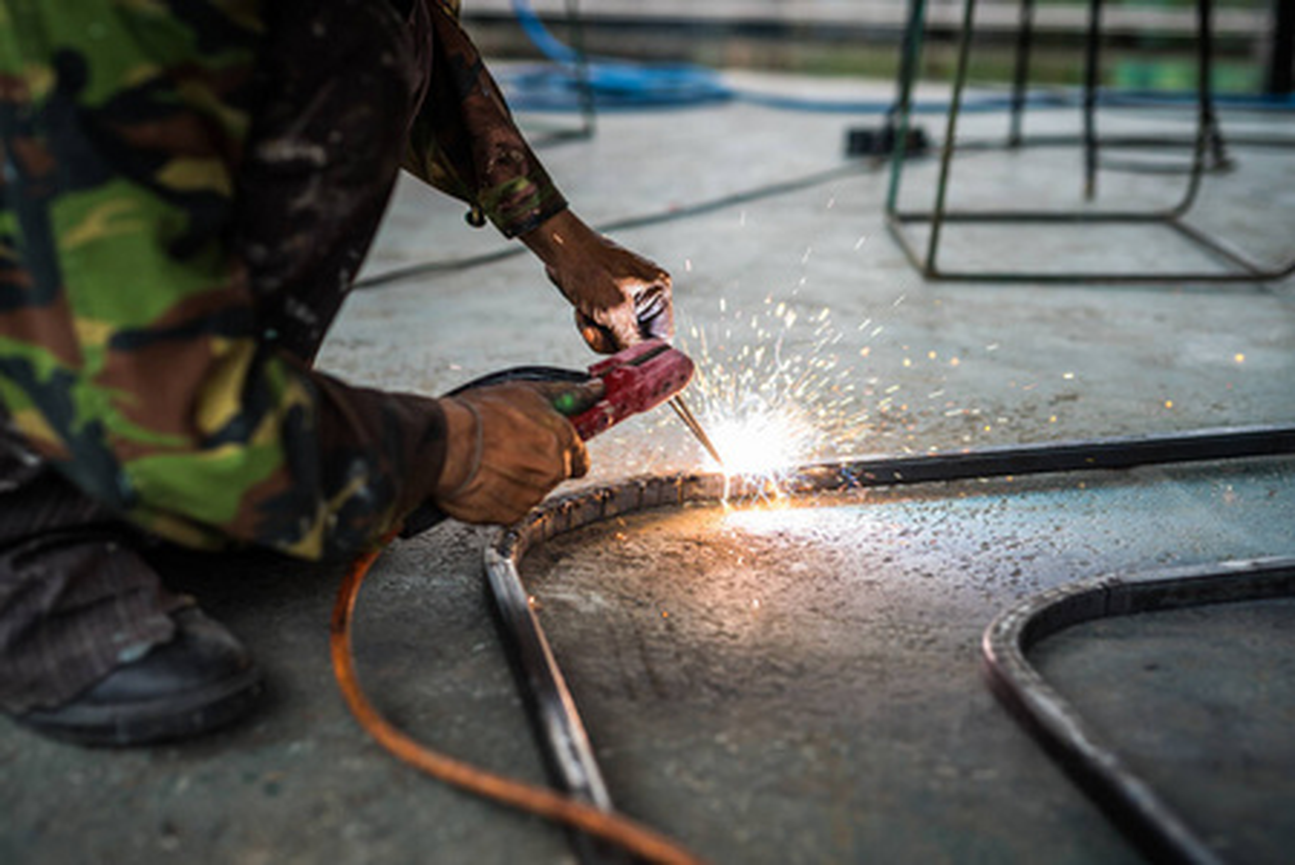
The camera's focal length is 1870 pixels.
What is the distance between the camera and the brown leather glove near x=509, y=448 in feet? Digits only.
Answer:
4.5
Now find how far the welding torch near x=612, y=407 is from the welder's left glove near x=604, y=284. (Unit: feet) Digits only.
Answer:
0.7
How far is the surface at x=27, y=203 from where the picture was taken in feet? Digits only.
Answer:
3.9
